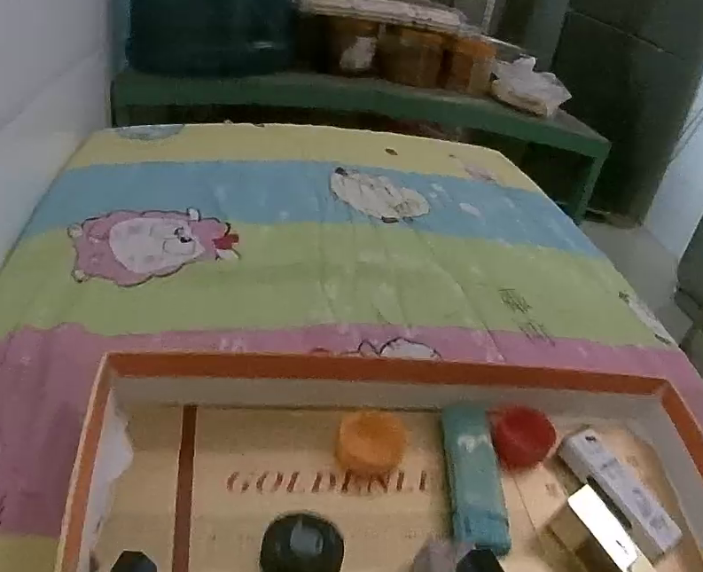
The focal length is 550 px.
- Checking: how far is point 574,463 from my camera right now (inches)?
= 9.6
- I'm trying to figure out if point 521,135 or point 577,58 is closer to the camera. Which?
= point 521,135
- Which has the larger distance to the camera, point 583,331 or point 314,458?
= point 583,331
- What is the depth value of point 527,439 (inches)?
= 9.7
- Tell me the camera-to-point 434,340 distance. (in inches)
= 12.4
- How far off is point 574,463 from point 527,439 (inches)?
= 1.1
